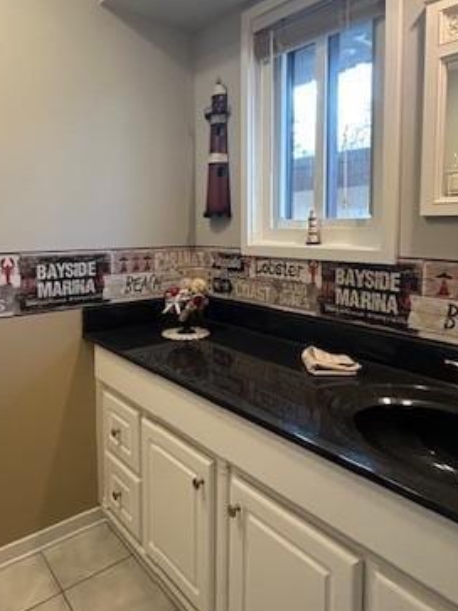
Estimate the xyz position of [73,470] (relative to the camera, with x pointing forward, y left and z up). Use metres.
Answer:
(1.93, 0.66, -0.68)

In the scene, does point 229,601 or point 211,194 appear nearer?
point 229,601

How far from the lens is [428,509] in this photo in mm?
808

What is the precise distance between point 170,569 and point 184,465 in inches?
15.6

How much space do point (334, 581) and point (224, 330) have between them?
3.60 ft

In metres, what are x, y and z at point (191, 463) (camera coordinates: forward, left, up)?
(1.39, 0.12, -0.47)

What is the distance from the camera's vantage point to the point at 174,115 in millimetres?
1985

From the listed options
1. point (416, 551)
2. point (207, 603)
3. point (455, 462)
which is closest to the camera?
point (416, 551)

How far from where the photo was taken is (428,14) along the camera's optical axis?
1.19m

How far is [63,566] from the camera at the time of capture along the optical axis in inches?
70.5

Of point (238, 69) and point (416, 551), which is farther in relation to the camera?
point (238, 69)

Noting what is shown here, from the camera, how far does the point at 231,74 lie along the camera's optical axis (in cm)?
184

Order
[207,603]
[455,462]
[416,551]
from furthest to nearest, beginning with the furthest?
1. [207,603]
2. [455,462]
3. [416,551]

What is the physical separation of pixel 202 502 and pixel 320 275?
0.86 metres

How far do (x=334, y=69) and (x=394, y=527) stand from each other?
1.49m

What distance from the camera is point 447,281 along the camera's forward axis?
4.26 ft

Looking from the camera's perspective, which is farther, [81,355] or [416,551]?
[81,355]

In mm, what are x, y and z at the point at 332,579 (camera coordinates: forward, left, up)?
(1009, -222, -579)

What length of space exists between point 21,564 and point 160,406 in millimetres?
935

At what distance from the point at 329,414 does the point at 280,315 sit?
0.69 meters

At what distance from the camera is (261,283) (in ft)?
6.12

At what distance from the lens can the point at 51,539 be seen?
6.23 ft

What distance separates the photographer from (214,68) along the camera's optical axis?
1.91 meters
